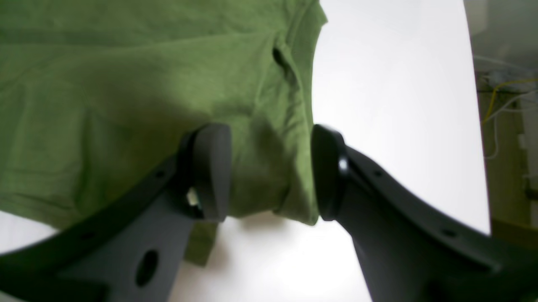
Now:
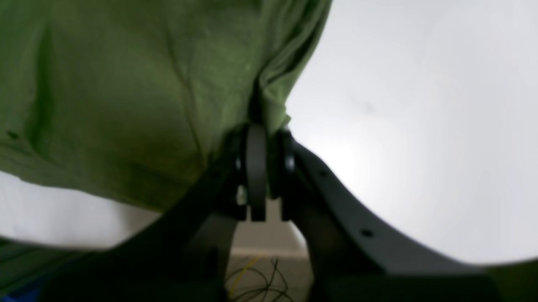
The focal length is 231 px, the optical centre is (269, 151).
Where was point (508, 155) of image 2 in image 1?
out of view
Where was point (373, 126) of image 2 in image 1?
out of view
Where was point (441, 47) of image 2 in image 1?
[347, 289]
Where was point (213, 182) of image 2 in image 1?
on the gripper
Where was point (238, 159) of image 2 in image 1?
on the gripper
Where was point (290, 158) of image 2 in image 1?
on the gripper
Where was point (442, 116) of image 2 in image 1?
out of view
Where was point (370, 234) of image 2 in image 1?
on the gripper
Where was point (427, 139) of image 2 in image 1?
out of view
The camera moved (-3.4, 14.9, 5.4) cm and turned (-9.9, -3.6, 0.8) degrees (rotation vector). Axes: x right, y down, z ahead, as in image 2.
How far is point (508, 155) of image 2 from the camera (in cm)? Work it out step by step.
Match in image 1: out of view, so can't triangulate
Depth ≈ 15.8 cm
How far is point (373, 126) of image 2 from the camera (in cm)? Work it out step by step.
Match in image 1: out of view, so can't triangulate
Depth ≈ 15.0 cm
